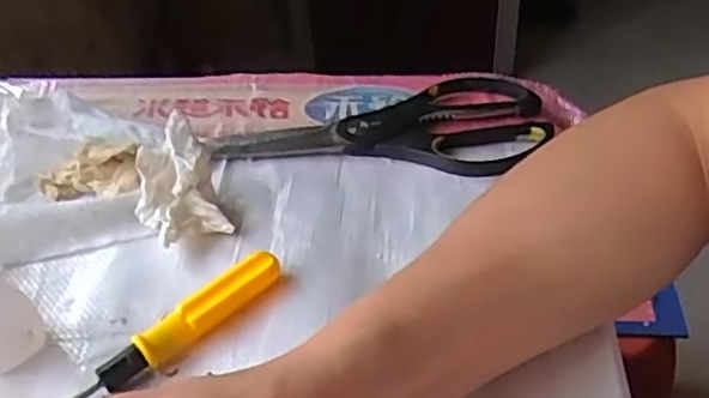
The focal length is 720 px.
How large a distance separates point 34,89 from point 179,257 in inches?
9.39

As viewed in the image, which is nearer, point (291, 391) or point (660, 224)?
point (291, 391)

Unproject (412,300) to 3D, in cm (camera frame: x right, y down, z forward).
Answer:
(2.2, 3.9, 27.9)

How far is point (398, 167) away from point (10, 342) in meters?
0.236

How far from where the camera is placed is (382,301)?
27.7 cm

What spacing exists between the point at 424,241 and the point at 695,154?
145 millimetres

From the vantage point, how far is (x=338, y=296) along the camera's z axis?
0.370 m

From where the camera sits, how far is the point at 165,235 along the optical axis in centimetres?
39.0

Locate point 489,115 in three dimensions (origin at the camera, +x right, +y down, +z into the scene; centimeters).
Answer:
(8.8, -5.4, 47.0)

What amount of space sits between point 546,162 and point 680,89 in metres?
0.080

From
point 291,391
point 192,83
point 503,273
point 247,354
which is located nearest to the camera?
point 291,391

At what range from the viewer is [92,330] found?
1.206 feet

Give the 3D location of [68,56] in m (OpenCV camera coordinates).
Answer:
(-0.531, -0.264, 1.338)

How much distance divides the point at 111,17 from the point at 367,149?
5.257 ft

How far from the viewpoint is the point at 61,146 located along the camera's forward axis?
1.492ft

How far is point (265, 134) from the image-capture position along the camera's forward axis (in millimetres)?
472

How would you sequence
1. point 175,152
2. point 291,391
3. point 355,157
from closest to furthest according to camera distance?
point 291,391 → point 175,152 → point 355,157

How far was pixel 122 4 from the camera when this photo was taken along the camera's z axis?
6.025 ft

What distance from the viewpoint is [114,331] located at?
365 millimetres

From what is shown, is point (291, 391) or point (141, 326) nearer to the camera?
point (291, 391)

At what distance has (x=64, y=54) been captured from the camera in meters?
1.331

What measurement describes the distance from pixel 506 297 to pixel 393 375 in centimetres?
6.1

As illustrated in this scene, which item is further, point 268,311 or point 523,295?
point 268,311
